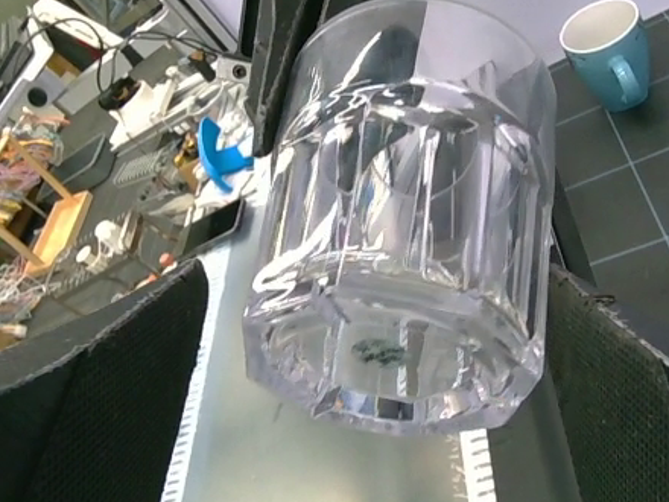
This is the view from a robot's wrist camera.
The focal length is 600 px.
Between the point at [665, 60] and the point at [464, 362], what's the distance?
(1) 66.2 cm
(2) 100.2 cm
1

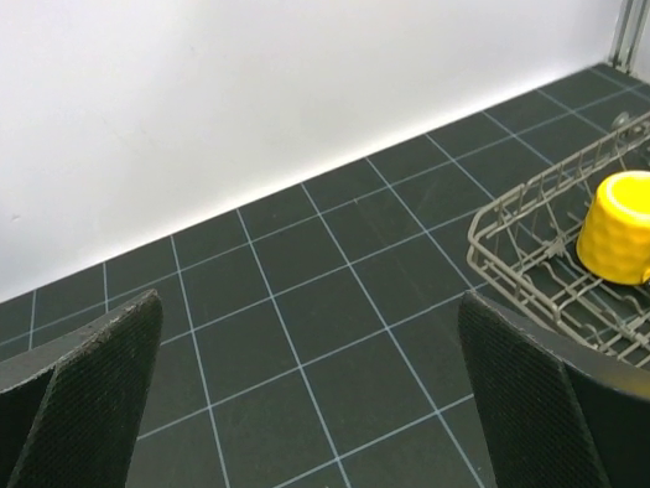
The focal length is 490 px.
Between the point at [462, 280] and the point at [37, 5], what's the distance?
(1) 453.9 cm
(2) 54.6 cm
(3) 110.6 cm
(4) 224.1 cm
2

